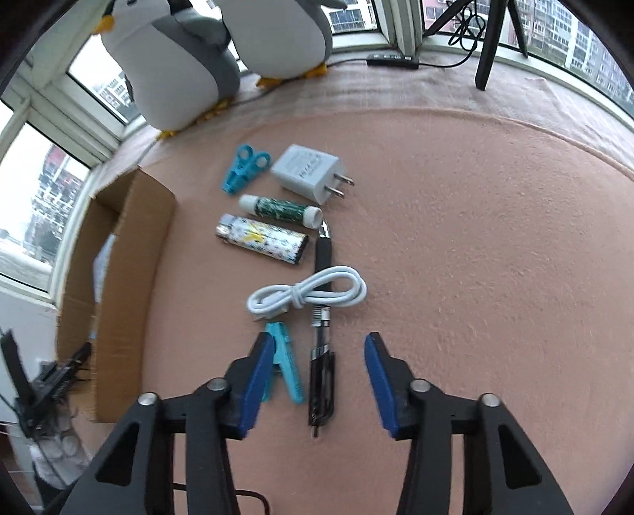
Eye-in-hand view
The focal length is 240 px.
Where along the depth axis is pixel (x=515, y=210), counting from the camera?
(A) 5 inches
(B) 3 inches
(A)

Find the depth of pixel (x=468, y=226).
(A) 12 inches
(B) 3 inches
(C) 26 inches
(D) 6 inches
(D)

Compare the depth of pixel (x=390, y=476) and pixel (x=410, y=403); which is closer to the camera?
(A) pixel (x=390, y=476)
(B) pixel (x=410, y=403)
(B)

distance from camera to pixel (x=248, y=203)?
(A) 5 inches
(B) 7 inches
(B)

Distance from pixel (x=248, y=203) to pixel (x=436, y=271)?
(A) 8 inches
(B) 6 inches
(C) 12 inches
(B)

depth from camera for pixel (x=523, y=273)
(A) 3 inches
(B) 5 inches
(B)

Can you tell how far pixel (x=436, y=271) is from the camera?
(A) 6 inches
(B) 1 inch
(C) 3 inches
(A)

